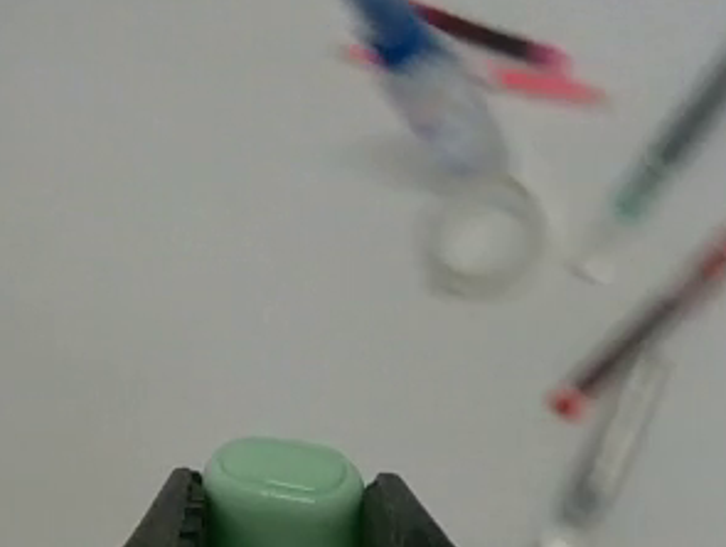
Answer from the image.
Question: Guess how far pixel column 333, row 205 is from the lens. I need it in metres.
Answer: about 0.467 m

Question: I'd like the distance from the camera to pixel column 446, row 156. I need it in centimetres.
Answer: about 40.8 cm

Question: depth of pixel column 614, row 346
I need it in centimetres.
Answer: about 37.8 cm

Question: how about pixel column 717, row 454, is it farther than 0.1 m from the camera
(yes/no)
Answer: yes

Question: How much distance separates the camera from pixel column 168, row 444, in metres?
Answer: about 0.450 m

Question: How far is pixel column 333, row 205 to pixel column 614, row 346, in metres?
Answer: about 0.155 m

